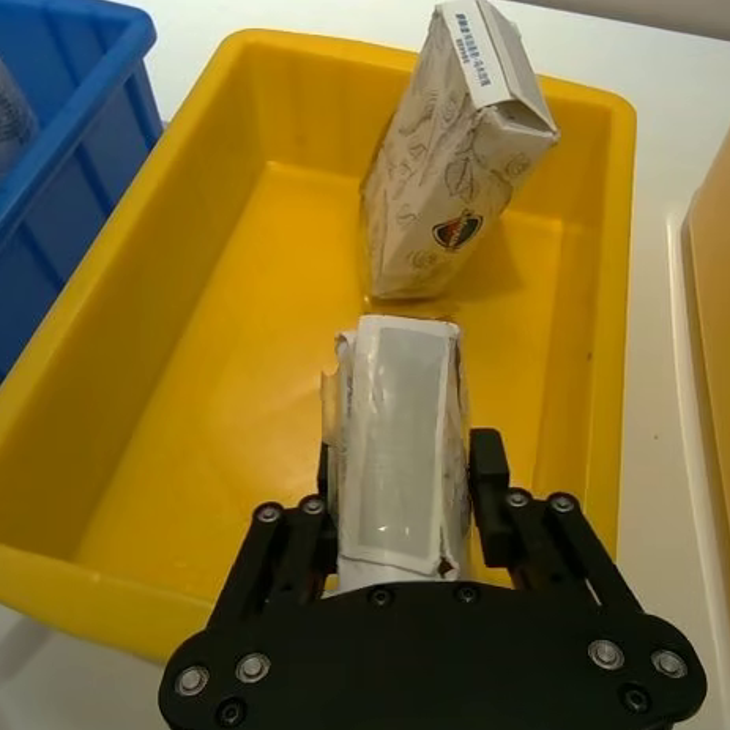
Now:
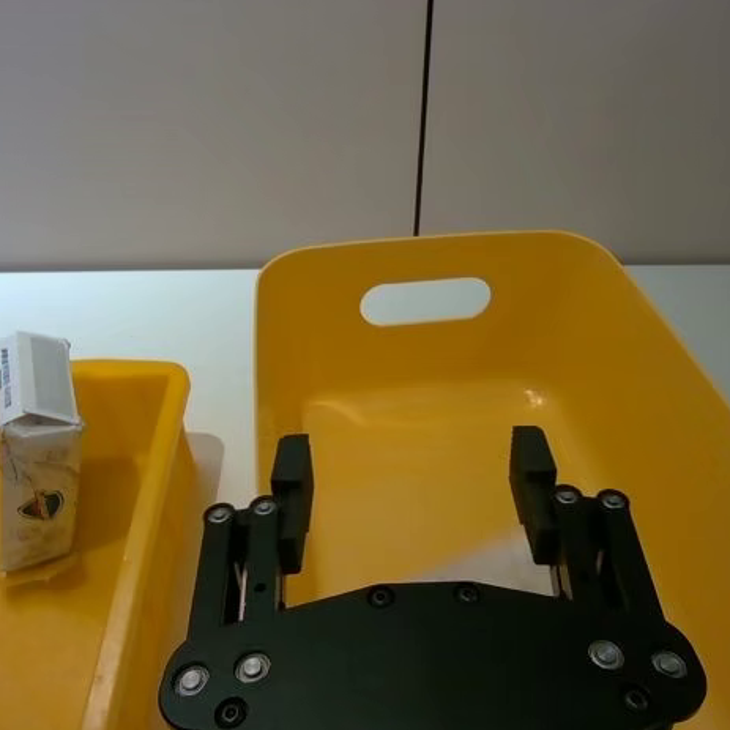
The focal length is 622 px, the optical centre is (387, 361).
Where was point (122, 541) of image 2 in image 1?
[492, 300]
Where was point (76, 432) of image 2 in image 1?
[549, 143]
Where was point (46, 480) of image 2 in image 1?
[484, 197]
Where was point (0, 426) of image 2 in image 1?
[481, 108]
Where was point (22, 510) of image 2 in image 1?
[438, 229]
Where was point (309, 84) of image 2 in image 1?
out of view
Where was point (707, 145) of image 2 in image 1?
out of view
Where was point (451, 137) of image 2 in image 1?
out of view
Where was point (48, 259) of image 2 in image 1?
out of view
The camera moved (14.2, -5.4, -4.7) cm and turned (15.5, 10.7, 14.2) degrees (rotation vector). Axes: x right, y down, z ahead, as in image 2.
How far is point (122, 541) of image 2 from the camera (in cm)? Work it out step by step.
In image 1: (492, 300)
Lens distortion: small
Corrected for the turn = (492, 300) rotated by (-15.5, -10.7, -14.2) degrees = (379, 458)
Shift in x = 379 - 122 = 257 px
Pixels from centre = 379 - 387 = -8 px
Depth = (focal length * move right - pixels from centre * move ahead) / shift = (622 * 14.2 - (-8) * (-4.7)) / 257 = (8832.4 - 37.6) / 257 = 8794.8 / 257 = 34.2 cm
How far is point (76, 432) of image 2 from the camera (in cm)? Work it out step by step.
In image 1: (549, 143)
Lens distortion: small
Corrected for the turn = (549, 143) rotated by (-15.5, -10.7, -14.2) degrees = (391, 305)
Shift in x = 391 - 76 = 315 px
Pixels from centre = 391 - 387 = 4 px
Depth = (focal length * move right - pixels from centre * move ahead) / shift = (622 * 14.2 - 4 * (-4.7)) / 315 = (8832.4 - (-18.8)) / 315 = 8851.2 / 315 = 28.1 cm
